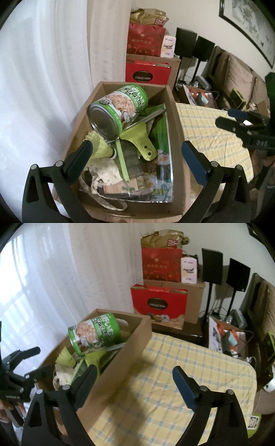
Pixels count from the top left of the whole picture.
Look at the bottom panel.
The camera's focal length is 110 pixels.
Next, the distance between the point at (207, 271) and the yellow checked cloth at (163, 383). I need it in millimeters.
658 millimeters
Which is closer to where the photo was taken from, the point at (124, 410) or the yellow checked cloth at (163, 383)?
the point at (124, 410)
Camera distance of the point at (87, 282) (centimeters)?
30.4 centimeters
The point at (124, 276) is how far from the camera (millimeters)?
401 millimeters
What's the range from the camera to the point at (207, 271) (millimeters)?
432 millimeters
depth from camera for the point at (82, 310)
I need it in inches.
14.5 inches
